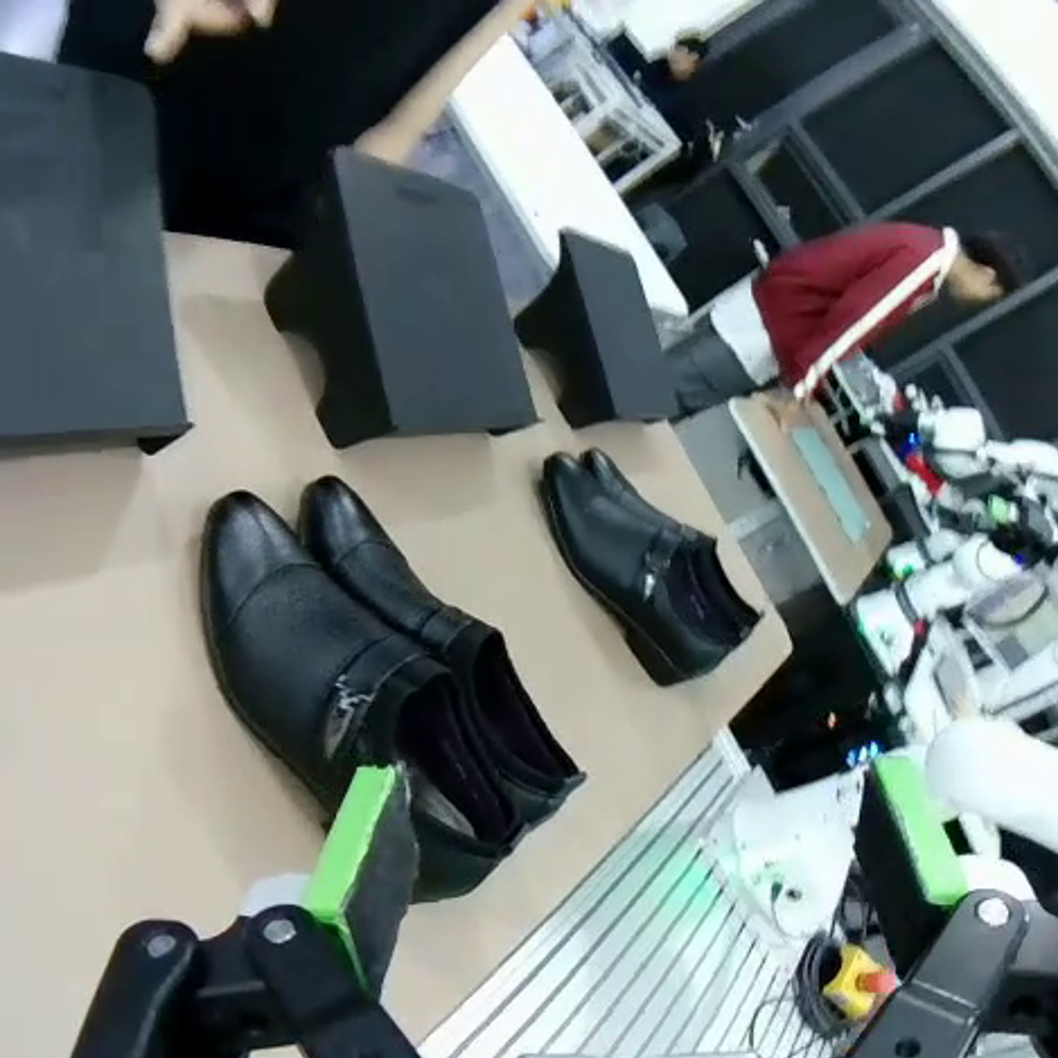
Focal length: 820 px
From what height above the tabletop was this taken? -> Approximately 15.8 inches
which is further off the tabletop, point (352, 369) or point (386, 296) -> Point (386, 296)
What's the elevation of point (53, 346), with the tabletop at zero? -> Approximately 2.9 inches
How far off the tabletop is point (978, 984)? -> Approximately 14.6 inches
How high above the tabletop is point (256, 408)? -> Approximately 0.0 inches
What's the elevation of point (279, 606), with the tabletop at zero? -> Approximately 1.9 inches
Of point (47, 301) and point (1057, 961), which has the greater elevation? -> Point (1057, 961)
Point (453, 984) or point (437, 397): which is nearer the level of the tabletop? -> Point (453, 984)
